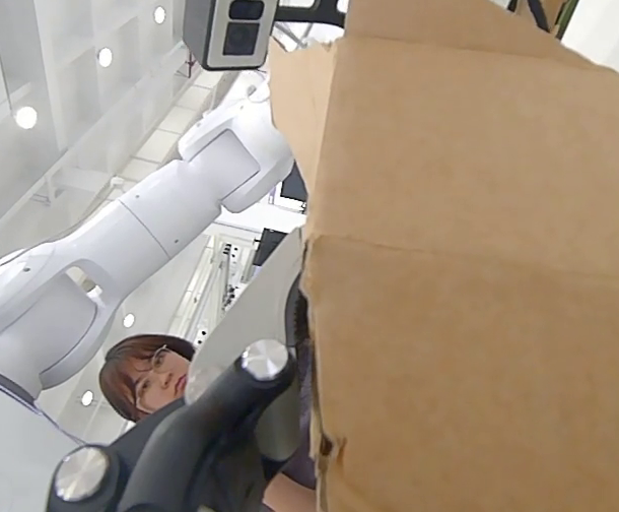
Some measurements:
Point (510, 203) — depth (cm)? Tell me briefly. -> 7.6 centimetres from the camera.
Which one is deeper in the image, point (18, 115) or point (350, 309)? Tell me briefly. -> Point (18, 115) lies farther out.
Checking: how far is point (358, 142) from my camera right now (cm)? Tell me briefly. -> Approximately 8.7 centimetres.
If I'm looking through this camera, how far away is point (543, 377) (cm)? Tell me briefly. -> About 6.1 centimetres from the camera.
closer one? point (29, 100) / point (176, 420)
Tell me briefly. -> Should be point (176, 420).
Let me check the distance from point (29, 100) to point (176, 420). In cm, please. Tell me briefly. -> Roughly 595.0 centimetres.
